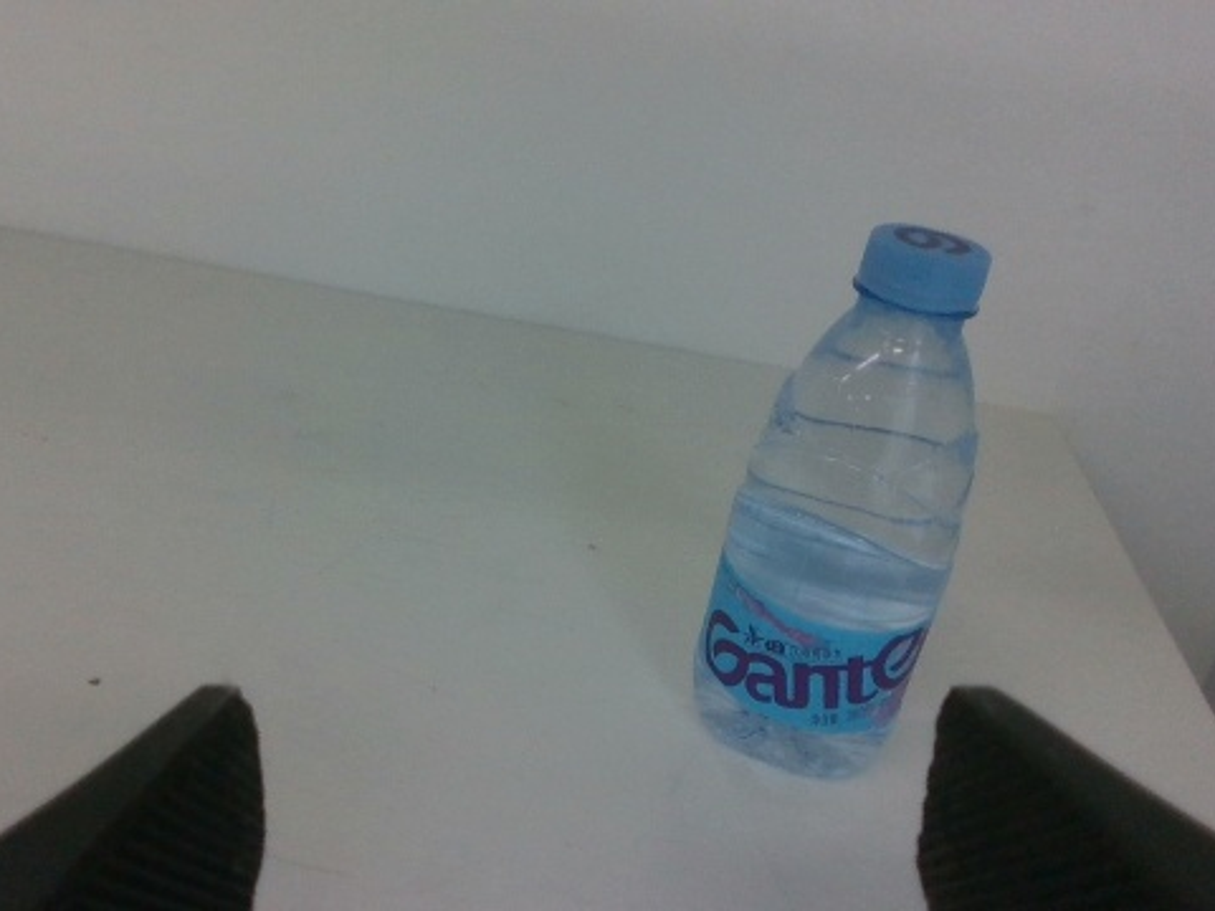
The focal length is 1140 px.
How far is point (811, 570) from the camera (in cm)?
32.1
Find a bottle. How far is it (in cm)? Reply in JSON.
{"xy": [854, 492], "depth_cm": 31.3}
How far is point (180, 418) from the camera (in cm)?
49.5
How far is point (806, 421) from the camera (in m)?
0.32
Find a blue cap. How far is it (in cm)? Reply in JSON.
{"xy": [927, 266], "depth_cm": 28.8}
